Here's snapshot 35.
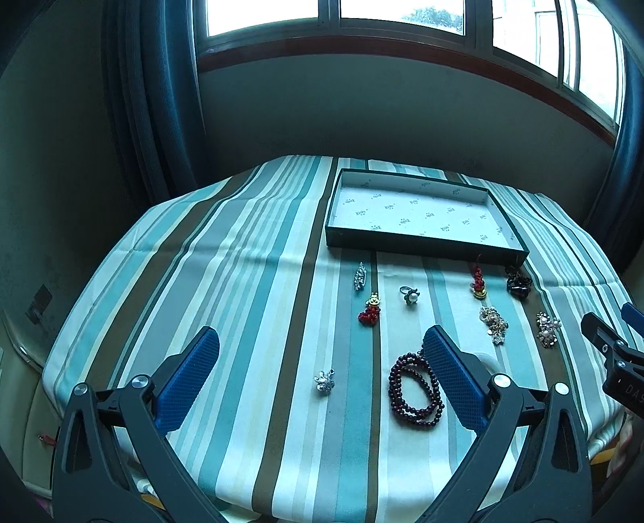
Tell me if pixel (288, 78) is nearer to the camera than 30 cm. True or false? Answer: false
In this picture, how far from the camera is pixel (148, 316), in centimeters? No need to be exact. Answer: 27 cm
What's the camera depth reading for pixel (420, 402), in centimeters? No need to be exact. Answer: 19 cm
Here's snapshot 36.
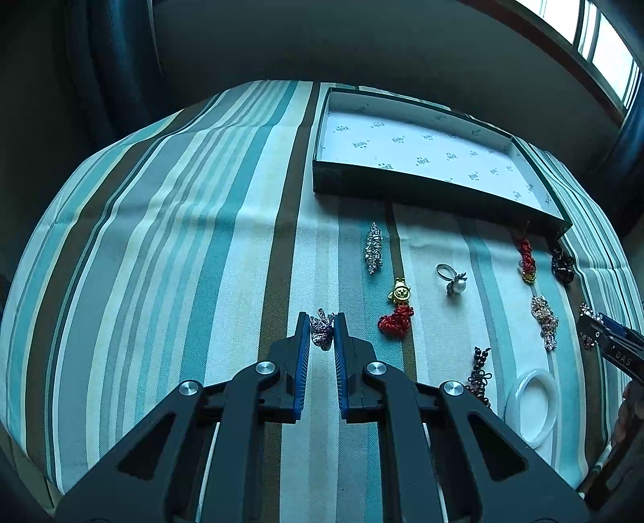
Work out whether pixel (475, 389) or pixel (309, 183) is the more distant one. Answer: pixel (309, 183)
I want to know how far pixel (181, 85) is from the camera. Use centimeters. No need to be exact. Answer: 58 cm
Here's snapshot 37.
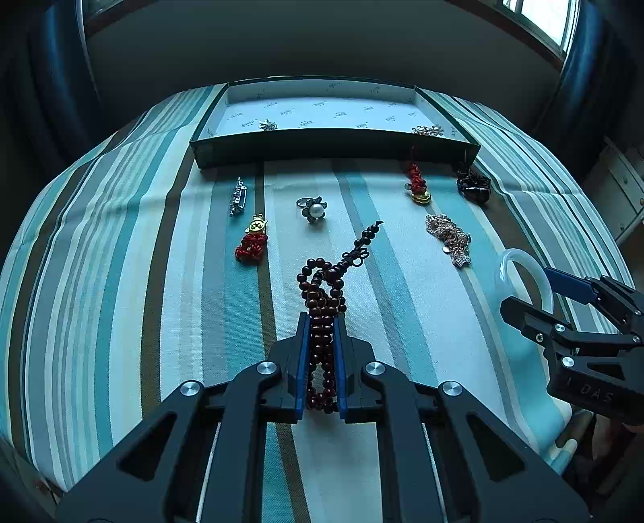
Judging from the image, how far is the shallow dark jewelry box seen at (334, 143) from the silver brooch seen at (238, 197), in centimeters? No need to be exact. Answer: 11 cm
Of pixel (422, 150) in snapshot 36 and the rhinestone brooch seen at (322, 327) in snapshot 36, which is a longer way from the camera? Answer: pixel (422, 150) in snapshot 36
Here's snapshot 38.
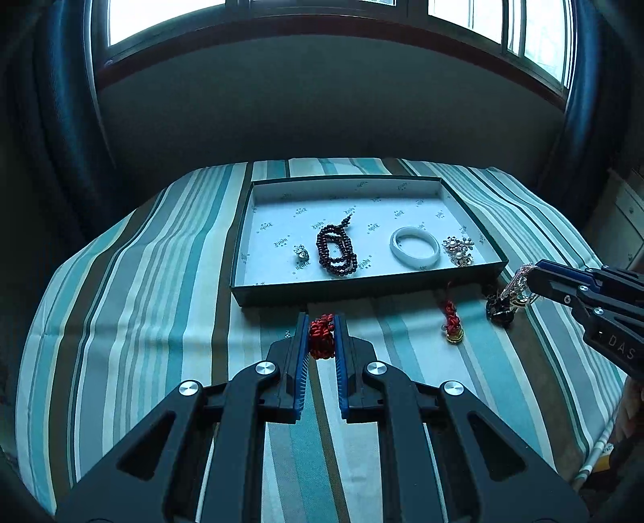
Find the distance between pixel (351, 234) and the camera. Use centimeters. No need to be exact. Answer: 33 cm
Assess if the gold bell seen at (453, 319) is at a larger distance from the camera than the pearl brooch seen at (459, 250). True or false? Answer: false
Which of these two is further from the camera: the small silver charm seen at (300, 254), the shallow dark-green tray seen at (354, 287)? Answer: the small silver charm
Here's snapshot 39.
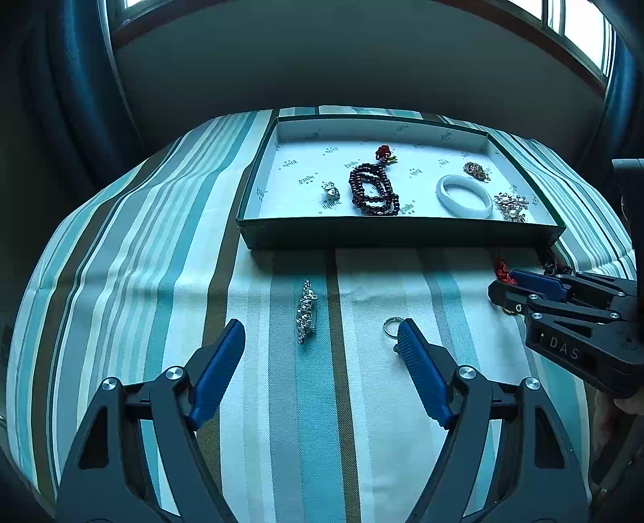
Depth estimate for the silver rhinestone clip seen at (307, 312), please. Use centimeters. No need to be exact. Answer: 16 cm
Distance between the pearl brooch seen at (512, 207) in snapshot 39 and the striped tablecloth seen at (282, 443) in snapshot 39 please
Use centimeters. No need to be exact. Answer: 30 cm
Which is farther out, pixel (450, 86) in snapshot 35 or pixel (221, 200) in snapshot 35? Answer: pixel (450, 86) in snapshot 35
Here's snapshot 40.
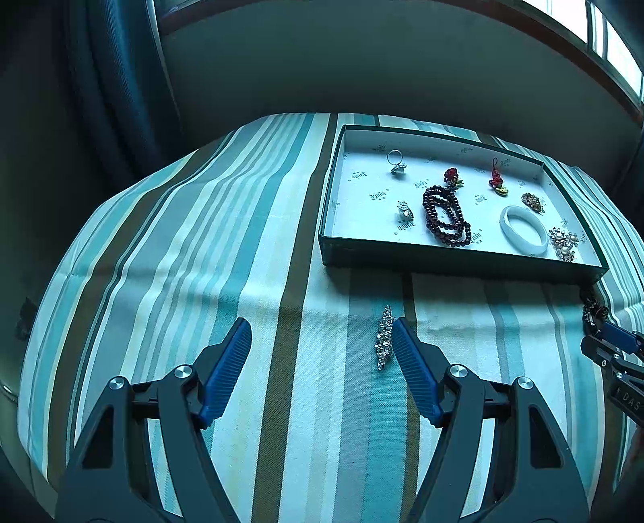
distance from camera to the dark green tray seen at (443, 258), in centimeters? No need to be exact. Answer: 17 cm
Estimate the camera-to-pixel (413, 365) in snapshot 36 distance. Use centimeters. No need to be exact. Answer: 14 cm
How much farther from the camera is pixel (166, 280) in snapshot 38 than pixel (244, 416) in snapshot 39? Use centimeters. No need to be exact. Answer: 15 cm
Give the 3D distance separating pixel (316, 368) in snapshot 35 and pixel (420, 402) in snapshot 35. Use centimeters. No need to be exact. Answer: 11 cm
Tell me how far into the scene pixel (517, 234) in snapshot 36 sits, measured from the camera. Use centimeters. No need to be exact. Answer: 21 cm
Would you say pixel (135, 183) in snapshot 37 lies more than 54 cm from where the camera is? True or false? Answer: false
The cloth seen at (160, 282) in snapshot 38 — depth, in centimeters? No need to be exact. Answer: 27 cm
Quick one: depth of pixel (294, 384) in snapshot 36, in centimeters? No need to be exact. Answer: 7 cm
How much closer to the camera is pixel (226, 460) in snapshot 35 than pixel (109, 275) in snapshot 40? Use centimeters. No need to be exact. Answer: 6 cm
